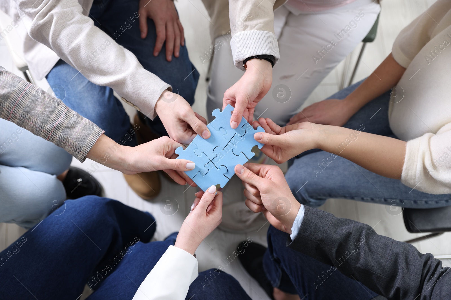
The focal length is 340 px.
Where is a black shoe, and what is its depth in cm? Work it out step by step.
Location: (81, 184)
Edges: (64, 179), (101, 190)
Span in the image = √((101 - 64)² + (190 - 179)²) = 39 px
Actual span ≈ 11.5 cm
Depth = focal length × actual span / span in the image = 340 × 11.5 / 39 = 100.3 cm
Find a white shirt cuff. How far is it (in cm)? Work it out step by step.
Location: (253, 45)
Edges: (232, 49), (277, 42)
Span in the image = √((277 - 232)² + (49 - 42)²) = 46 px
Actual span ≈ 9.4 cm
Depth = focal length × actual span / span in the image = 340 × 9.4 / 46 = 69.5 cm
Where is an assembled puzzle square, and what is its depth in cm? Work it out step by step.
Location: (220, 150)
Edges: (192, 180), (247, 121)
Span in the image = √((247 - 192)² + (180 - 121)²) = 81 px
Actual span ≈ 15.7 cm
Depth = focal length × actual span / span in the image = 340 × 15.7 / 81 = 65.9 cm
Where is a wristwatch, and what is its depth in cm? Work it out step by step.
Location: (260, 57)
Edges: (242, 61), (274, 57)
Span in the image = √((274 - 242)² + (61 - 57)²) = 32 px
Actual span ≈ 6.7 cm
Depth = focal length × actual span / span in the image = 340 × 6.7 / 32 = 71.2 cm
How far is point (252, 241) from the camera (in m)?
1.002
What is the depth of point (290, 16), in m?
0.830
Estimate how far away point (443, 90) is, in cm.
66.5
